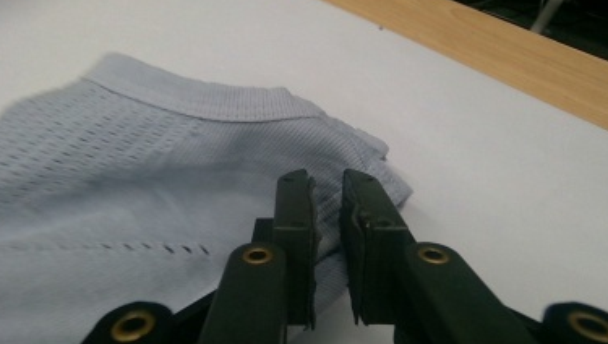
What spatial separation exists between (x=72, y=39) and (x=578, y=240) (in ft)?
0.84

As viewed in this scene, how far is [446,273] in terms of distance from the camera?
0.06 m

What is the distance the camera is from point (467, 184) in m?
0.14

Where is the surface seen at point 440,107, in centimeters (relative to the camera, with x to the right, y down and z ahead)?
(6.5, -3.1, 17.0)

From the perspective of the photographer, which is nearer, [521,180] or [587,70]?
[521,180]

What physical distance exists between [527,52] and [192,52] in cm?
21.2

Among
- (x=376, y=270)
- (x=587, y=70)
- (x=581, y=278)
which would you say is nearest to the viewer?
(x=376, y=270)

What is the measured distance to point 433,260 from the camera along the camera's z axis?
68 mm

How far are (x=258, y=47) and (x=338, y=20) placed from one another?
0.05 meters

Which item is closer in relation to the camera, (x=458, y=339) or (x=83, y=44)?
(x=458, y=339)

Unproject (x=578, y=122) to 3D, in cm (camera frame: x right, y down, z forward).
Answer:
(12.9, -2.3, 16.9)

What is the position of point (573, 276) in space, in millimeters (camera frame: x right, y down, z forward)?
(93, 36, 123)

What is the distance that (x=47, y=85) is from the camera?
0.17m

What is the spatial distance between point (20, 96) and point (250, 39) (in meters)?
0.12

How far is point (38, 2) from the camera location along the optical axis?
21.1 centimetres

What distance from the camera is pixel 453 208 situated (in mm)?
137

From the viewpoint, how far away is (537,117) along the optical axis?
169 millimetres

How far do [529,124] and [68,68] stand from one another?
227 mm

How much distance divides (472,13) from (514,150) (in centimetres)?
15.1

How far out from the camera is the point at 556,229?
134mm

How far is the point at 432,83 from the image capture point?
180mm

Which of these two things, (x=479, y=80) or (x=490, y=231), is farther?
(x=479, y=80)

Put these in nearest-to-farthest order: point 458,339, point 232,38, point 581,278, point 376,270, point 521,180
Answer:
1. point 458,339
2. point 376,270
3. point 581,278
4. point 521,180
5. point 232,38
